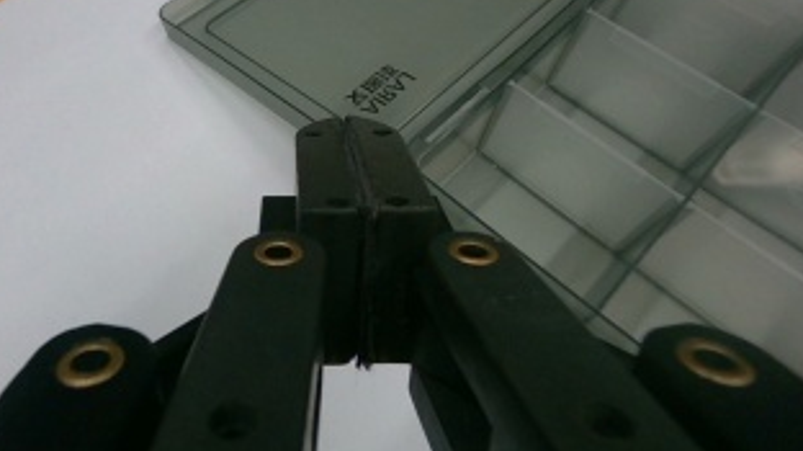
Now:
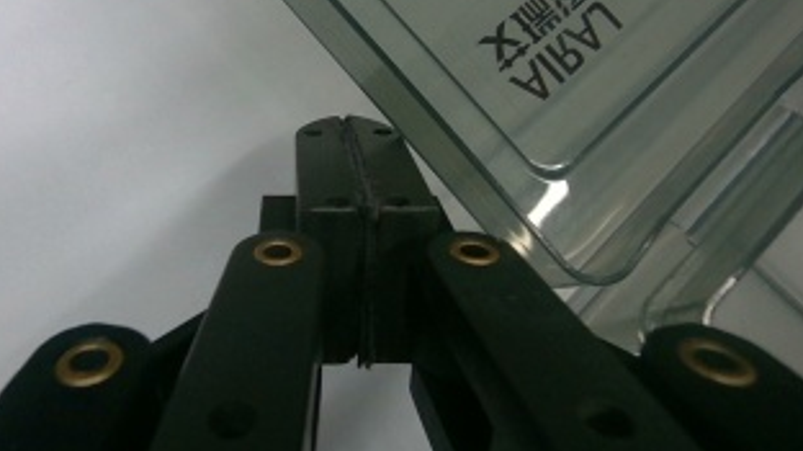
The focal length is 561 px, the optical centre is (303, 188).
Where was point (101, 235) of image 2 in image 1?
[165, 192]
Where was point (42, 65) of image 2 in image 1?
[129, 114]
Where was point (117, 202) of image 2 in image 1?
[172, 176]
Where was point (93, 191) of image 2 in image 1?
[159, 172]
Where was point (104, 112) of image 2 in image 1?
[162, 134]
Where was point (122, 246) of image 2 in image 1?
[175, 196]
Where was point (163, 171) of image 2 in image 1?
[195, 160]
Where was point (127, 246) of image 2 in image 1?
[178, 196]
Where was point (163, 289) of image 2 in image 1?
[197, 215]
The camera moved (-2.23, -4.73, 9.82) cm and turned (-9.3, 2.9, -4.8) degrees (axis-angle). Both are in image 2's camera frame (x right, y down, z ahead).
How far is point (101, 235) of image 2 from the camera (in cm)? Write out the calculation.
Same point in image 1: (165, 192)
Lens distortion: small
Corrected for the turn = (165, 192) rotated by (9.3, -2.9, 4.8) degrees = (136, 87)
Disparity in y = 87 − 235 = -148 px
Pixels from centre = 87 − 188 = -101 px
Depth = (focal length × move down − pixels from centre × move ahead) / disparity = (561 × (-4.73) − (-101) × 9.82) / (-148) = (-2653.53 − (-991.82)) / (-148) = -1661.71 / (-148) = 11.2 cm
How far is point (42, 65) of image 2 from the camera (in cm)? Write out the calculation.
Same point in image 1: (129, 114)
Lens distortion: small
Corrected for the turn = (129, 114) rotated by (9.3, -2.9, 4.8) degrees = (101, 0)
Disparity in y = 0 − 65 = -65 px
Pixels from centre = 0 − 188 = -188 px
Depth = (focal length × move down − pixels from centre × move ahead) / disparity = (561 × (-4.73) − (-188) × 9.82) / (-65) = (-2653.53 − (-1846.16)) / (-65) = -807.37 / (-65) = 12.4 cm
